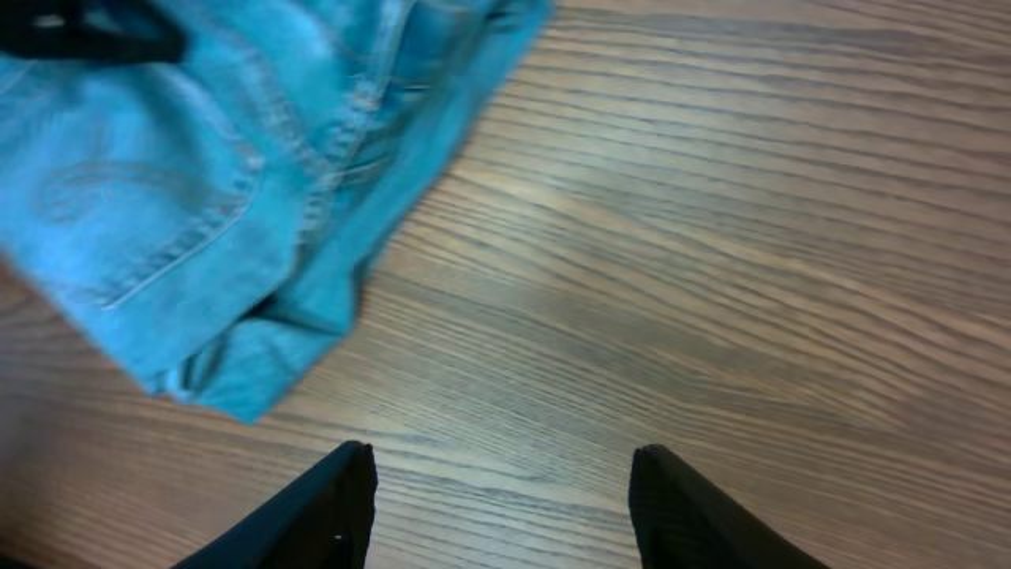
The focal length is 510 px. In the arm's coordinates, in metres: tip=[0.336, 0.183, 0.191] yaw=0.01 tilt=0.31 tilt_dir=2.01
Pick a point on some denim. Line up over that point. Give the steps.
Denim: at (215, 179)
Spot straight below the gripper: (549, 292)
Error right in the image ~ -0.199 m
Error up in the image ~ 0.064 m
Image right, in the arm's axes = (cos(yaw), sin(yaw)) = (cos(0.01), sin(0.01)) = (1.000, 0.010)
Image up, in the arm's axes = (-sin(yaw), cos(yaw)) = (-0.010, 1.000)
Move = error right * image right + error up * image up = -0.199 * (1.000, 0.010) + 0.064 * (-0.010, 1.000) = (-0.200, 0.062) m
New position = tip + move = (0.336, 0.183) + (-0.200, 0.062) = (0.136, 0.245) m
Length of the move = sqrt((-0.200)**2 + 0.062**2) = 0.209 m
Lined up already (within 0.02 m)? 0.209 >= 0.02, so no
